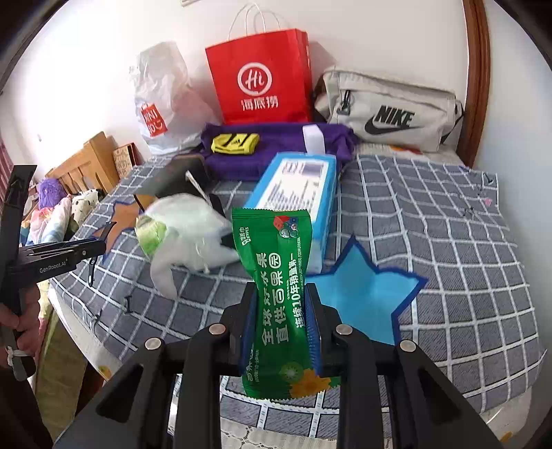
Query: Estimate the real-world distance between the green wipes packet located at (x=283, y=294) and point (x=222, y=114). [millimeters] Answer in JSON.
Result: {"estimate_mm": 546}
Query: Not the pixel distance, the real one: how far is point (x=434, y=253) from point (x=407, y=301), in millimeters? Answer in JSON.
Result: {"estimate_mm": 84}
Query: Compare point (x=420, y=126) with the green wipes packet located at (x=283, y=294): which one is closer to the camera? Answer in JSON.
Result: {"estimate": "green wipes packet located at (x=283, y=294)"}
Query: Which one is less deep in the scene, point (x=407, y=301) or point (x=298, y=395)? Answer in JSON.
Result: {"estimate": "point (x=298, y=395)"}
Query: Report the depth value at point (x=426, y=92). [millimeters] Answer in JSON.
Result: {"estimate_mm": 315}
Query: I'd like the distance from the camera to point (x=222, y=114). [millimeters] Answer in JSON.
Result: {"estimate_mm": 495}
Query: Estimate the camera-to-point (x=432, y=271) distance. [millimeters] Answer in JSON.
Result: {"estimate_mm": 196}
